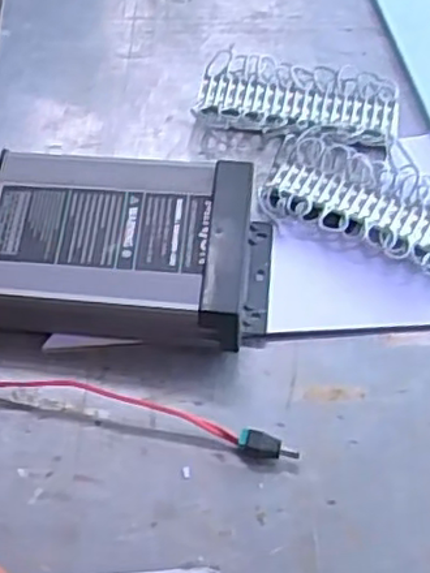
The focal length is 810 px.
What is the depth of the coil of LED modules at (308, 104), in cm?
58.6
